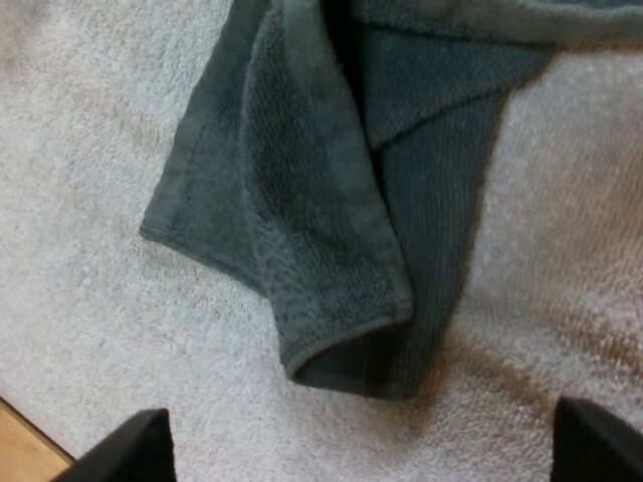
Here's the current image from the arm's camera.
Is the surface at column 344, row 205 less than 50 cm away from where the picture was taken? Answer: yep
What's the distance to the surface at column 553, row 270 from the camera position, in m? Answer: Depth: 0.221 m.
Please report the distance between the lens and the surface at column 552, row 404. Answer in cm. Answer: Around 22.1 cm.
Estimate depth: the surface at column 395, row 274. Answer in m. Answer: The camera is 0.231 m from the surface at column 395, row 274.
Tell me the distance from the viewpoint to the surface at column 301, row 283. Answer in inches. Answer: Around 9.2 in.
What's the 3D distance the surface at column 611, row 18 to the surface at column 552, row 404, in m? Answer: 0.136 m or so.
